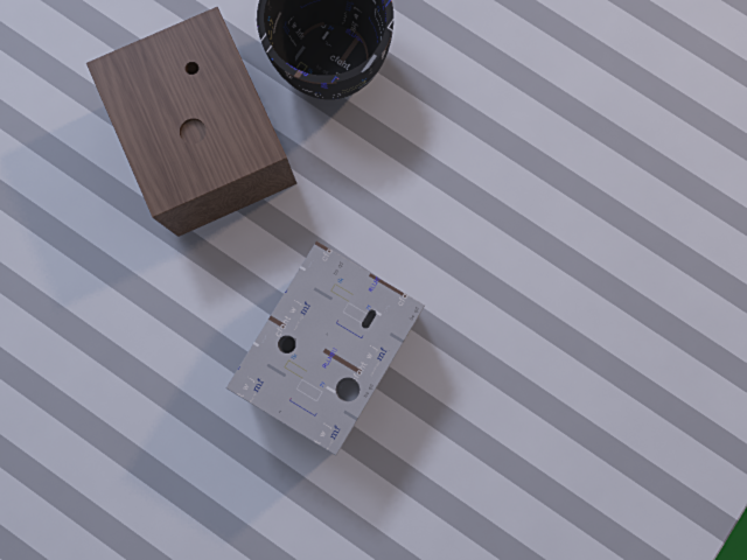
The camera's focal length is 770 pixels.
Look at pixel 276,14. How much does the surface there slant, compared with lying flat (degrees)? Around 82°
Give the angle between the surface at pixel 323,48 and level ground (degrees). Around 0°
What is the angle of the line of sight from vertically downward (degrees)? Around 8°
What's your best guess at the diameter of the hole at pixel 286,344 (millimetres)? Around 11 mm
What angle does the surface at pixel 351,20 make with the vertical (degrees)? Around 22°
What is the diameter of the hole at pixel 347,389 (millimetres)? Around 15 mm
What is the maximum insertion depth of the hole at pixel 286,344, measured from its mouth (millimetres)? Around 21 mm
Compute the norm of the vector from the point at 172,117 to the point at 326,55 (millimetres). Around 129 mm
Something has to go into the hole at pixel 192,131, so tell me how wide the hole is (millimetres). Around 17 mm
